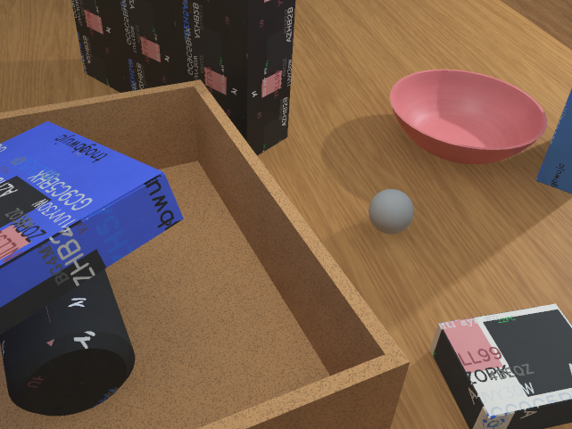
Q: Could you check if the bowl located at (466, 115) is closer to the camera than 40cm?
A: No.
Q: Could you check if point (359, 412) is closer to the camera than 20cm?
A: No.
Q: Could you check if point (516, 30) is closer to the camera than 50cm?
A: No.
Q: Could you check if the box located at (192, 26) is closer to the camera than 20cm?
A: No.
